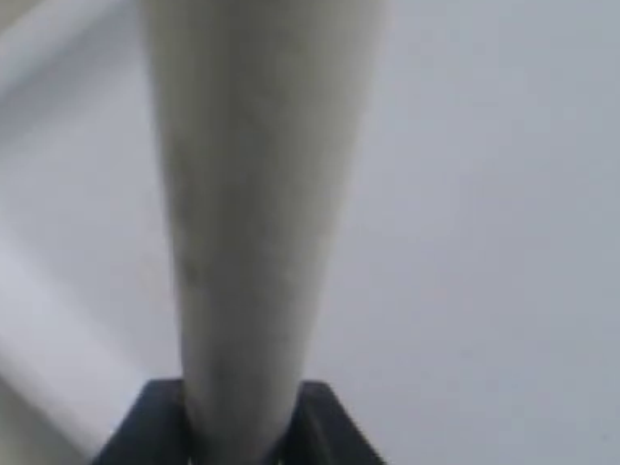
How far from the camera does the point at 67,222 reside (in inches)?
5.99

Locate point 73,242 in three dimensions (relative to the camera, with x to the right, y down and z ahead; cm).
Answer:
(-4.7, 0.2, 15.4)

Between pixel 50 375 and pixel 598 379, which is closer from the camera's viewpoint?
pixel 50 375

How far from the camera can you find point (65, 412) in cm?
17.4

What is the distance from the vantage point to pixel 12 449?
0.178 m

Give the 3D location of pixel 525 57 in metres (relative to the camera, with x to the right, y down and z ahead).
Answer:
(0.039, -0.032, 0.150)

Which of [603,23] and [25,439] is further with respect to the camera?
[25,439]

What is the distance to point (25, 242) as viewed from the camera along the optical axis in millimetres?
153

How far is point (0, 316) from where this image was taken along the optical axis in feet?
0.523

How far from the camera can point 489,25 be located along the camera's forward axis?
14.6 cm

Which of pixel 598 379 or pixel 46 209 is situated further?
pixel 598 379

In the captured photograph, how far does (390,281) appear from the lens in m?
0.169

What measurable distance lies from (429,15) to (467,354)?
0.250 ft

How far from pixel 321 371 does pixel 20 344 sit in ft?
0.214

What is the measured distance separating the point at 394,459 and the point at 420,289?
0.154 ft

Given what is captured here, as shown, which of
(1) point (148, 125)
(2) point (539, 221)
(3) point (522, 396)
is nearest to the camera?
(1) point (148, 125)

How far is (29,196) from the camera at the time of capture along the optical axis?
14.9 centimetres

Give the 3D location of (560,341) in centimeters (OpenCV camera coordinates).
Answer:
(5.5, 2.4, 18.2)

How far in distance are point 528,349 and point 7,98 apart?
12.2 centimetres

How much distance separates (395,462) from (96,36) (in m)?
0.120

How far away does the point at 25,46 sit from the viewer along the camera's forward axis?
0.132 meters

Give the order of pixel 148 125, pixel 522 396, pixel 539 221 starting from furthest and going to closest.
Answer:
pixel 522 396 → pixel 539 221 → pixel 148 125
